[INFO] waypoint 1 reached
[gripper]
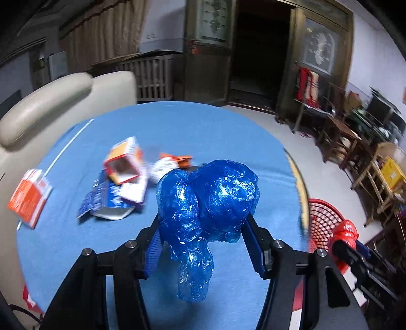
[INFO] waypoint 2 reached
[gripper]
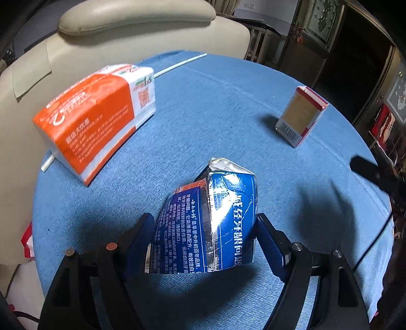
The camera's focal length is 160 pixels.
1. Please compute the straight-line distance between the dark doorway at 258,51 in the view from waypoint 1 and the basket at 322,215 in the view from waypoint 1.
362.3 cm
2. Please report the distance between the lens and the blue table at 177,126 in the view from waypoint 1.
49.1 cm
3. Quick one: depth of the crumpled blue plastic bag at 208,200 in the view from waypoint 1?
9.7 cm
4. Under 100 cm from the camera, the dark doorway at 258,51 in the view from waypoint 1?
No
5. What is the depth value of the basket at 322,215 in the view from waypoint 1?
36.4 cm
